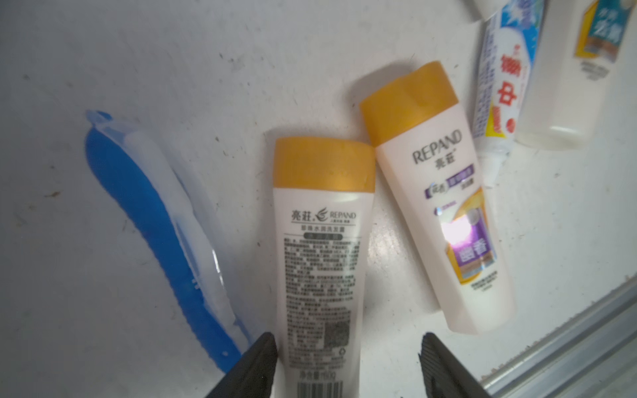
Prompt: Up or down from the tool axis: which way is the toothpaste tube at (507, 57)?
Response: up

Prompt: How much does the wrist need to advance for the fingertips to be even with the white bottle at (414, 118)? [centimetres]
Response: ~3.5 cm

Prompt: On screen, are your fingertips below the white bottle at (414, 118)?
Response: yes

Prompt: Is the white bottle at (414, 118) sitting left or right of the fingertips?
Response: right

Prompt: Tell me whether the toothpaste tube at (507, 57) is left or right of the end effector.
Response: right

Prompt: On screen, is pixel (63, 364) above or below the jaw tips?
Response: below

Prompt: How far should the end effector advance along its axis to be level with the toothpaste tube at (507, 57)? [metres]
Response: ~0.069 m

